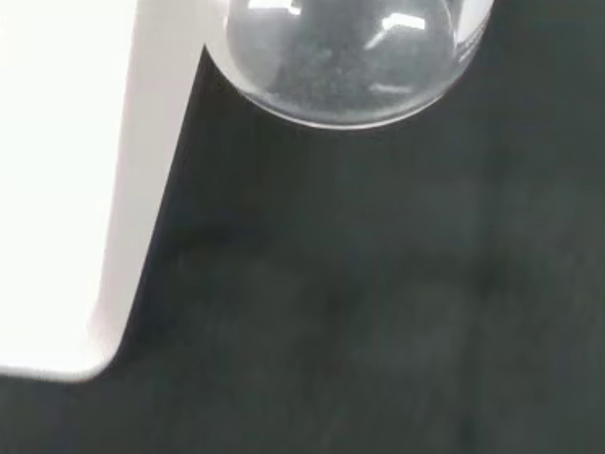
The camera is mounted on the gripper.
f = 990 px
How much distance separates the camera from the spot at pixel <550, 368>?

0.185m.

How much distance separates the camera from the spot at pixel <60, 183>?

0.167m.

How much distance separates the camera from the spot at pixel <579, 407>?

0.181m.

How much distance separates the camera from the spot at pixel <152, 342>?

0.188m.

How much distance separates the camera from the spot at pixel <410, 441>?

0.177m.

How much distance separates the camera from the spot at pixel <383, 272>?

0.196m.

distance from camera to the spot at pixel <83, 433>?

0.179m.

